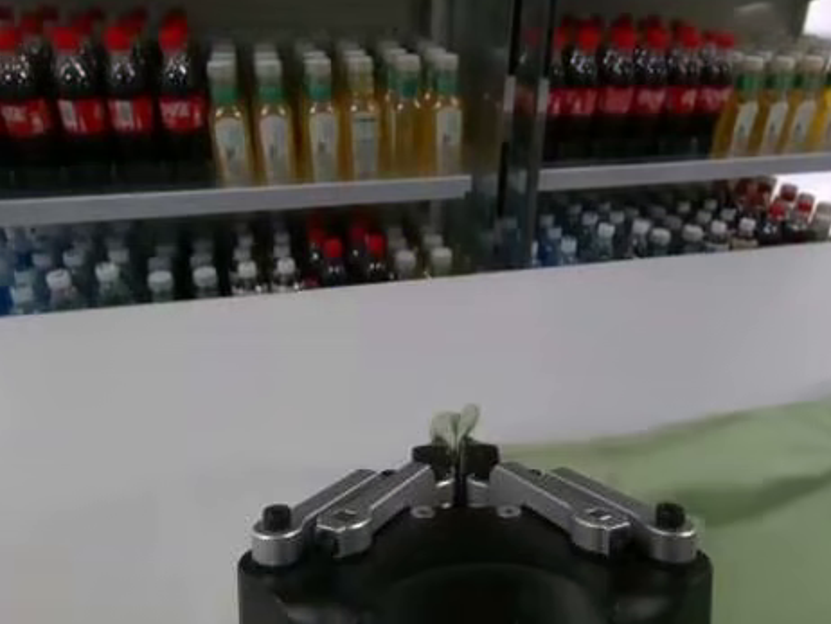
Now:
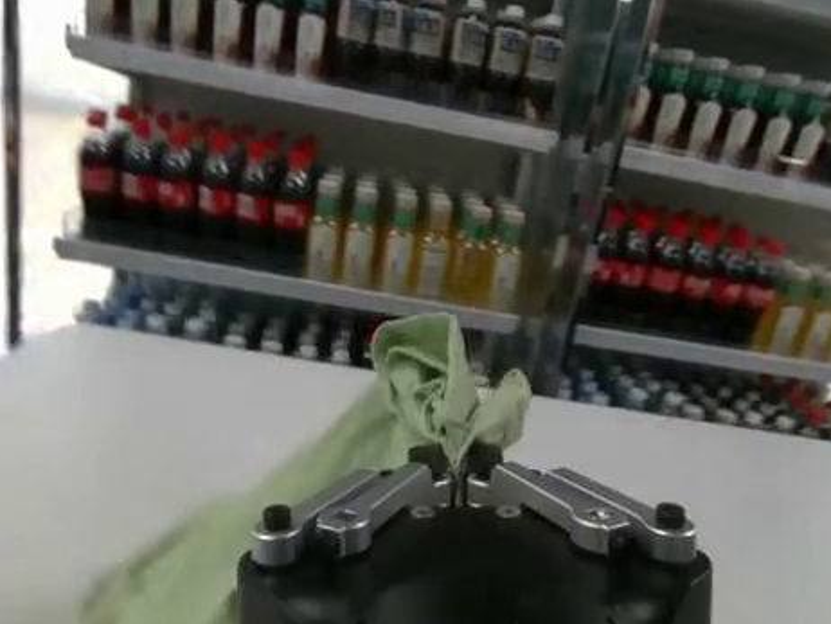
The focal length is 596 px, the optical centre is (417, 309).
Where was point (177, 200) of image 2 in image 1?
[33, 125]
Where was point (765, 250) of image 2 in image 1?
[714, 45]
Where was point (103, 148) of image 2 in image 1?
out of view
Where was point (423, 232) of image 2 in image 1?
[347, 102]
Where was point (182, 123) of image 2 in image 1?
[4, 21]
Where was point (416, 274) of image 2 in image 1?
[348, 152]
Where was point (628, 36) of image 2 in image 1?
out of view
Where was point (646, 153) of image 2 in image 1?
out of view
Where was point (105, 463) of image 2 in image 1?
[64, 528]
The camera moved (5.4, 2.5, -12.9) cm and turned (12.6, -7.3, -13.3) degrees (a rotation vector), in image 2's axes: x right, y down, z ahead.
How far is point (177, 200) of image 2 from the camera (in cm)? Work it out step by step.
In image 1: (33, 125)
Lens distortion: small
With the camera's turn undone = (33, 125) rotated by (-12.6, 7.3, 13.3) degrees = (180, 203)
Parallax in x = 180 - 177 = 3 px, too small to triangulate
Depth by eye ≈ 109.7 cm
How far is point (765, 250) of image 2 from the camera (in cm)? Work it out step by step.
In image 1: (714, 45)
Lens distortion: small
With the camera's turn undone = (714, 45) rotated by (-12.6, 7.3, 13.3) degrees = (834, 258)
Parallax in x = 834 - 765 = 69 px
Pixels from centre = 834 - 417 = 417 px
Depth = (focal length × move right - pixels from centre × move ahead) / parallax = (596 × 5.4 - 417 × (-12.9)) / 69 = (3218.4 - (-5379.3)) / 69 = 8597.7 / 69 = 124.6 cm
